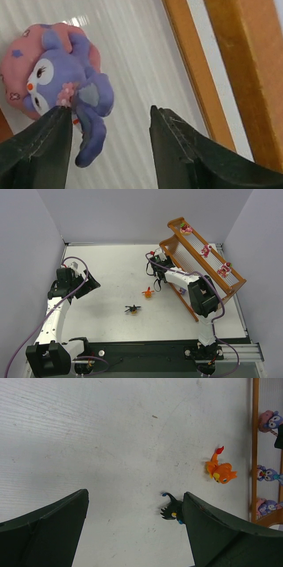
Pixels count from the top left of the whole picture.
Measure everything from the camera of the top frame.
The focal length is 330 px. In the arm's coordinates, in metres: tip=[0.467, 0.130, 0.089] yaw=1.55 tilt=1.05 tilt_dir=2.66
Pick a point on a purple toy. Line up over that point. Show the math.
Purple toy: pixel (55, 77)
Spot straight below the gripper: (105, 96)
Gap right in the picture ~ -0.016 m
Gap up in the picture ~ 0.009 m
Picture right, in the arm's axes = (cos(yaw), sin(yaw)) = (cos(1.55), sin(1.55)) = (0.021, 1.000)
Picture up, in the arm's axes = (-sin(yaw), cos(yaw)) = (-1.000, 0.021)
Move = gap right * picture right + gap up * picture up = -0.016 * (0.021, 1.000) + 0.009 * (-1.000, 0.021) = (-0.009, -0.016) m
Goal = tip + move = (0.467, 0.130) + (-0.009, -0.016) = (0.458, 0.114) m
Length of the move = sqrt((-0.009)**2 + (-0.016)**2) = 0.018 m
Lined up before moving (within 0.02 m)? 0.018 < 0.02, so yes
